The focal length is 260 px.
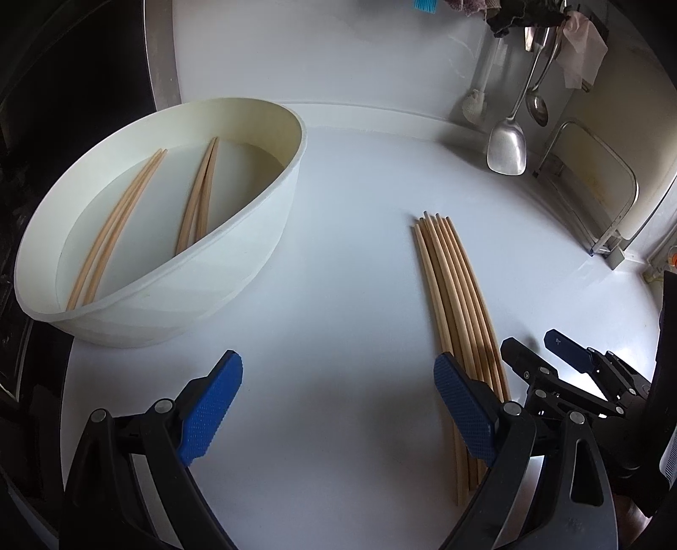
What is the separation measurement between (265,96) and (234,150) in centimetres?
14.9

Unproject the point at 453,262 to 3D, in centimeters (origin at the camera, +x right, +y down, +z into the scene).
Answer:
(10.4, -1.9, 21.7)

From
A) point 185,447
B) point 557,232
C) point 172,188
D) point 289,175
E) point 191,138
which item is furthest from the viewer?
point 557,232

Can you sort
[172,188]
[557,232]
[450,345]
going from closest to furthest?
[450,345] < [172,188] < [557,232]

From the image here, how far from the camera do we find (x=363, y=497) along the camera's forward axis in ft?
0.372

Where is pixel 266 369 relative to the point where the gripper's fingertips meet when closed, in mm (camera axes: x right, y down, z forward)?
(-45, 20, 23)

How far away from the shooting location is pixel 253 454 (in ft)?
0.401

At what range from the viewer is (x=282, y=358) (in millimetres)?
159

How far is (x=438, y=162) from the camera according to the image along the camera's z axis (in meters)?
0.327

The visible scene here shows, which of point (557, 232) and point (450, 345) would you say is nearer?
point (450, 345)

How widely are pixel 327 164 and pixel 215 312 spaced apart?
8.39 inches

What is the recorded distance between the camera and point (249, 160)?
0.235 metres

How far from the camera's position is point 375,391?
15.3 centimetres

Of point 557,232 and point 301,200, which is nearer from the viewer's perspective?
point 301,200

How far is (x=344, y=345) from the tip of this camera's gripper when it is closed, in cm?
3.9

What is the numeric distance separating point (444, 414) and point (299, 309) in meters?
0.124

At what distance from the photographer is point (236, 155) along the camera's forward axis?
0.786 feet

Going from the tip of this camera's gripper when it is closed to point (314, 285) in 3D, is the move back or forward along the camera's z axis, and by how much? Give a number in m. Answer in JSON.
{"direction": "forward", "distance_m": 0.062}

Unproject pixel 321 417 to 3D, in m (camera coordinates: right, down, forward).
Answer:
(-0.010, 0.081, 0.141)

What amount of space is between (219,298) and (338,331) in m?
0.081

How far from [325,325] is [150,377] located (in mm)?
132

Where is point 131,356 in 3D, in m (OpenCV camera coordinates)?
(-0.153, 0.055, 0.141)

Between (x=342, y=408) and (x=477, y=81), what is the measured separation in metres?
0.482

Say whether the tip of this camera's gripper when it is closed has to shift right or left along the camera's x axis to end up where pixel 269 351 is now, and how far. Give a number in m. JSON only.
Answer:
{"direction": "left", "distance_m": 0.045}

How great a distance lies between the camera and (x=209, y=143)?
0.252 metres

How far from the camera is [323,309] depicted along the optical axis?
182 mm

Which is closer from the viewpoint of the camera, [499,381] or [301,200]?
[499,381]
